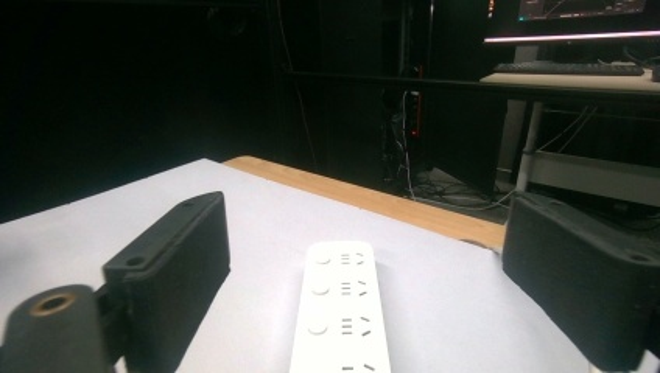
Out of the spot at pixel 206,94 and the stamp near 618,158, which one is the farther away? Not in the image.
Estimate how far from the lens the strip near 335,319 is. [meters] ~0.27 m.
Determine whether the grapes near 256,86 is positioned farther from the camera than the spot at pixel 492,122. No grapes in this image.
